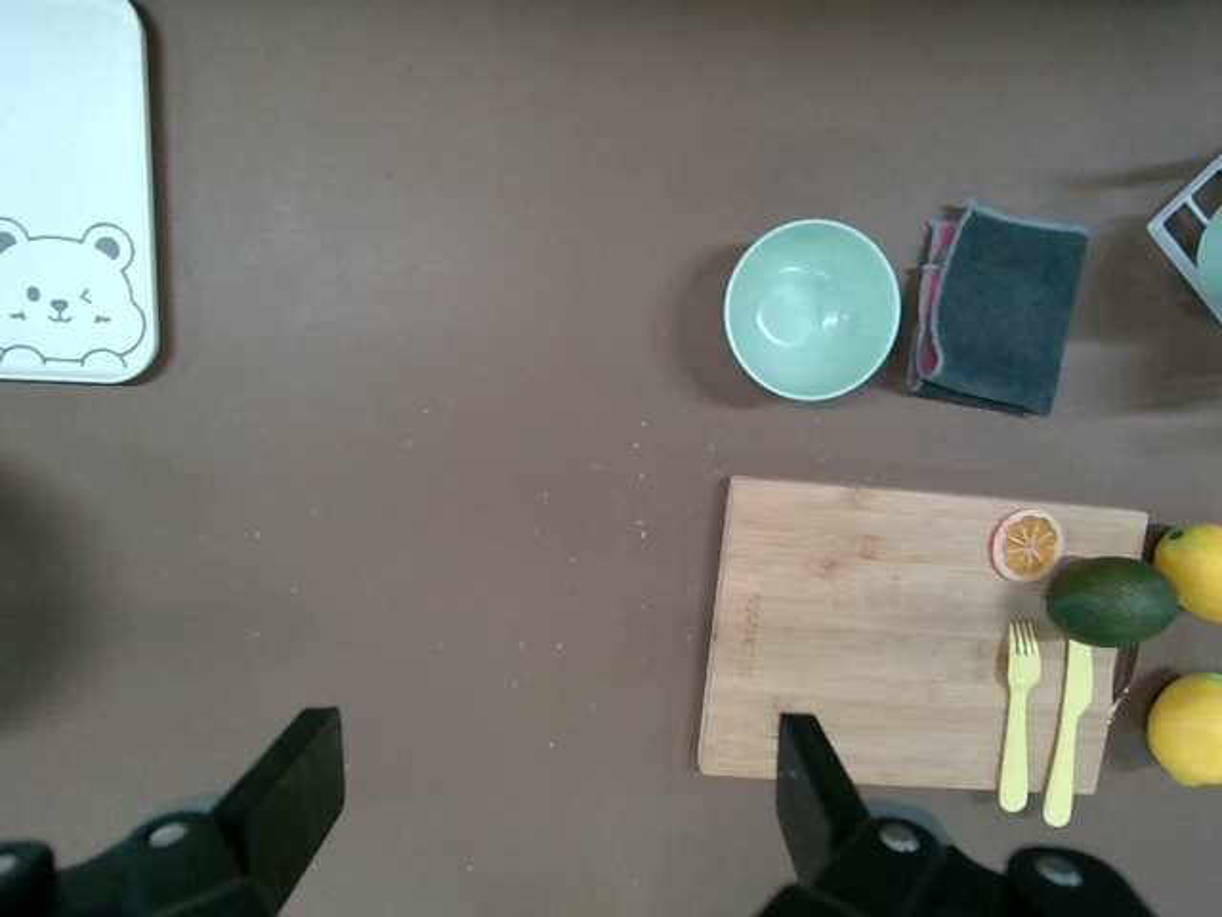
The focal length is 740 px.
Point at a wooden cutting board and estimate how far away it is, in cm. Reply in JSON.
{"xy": [863, 612], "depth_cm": 57.0}
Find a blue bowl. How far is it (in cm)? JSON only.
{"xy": [812, 295], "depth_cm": 53.3}
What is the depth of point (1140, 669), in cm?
60.0
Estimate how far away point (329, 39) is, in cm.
51.4
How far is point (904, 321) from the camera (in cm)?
55.5
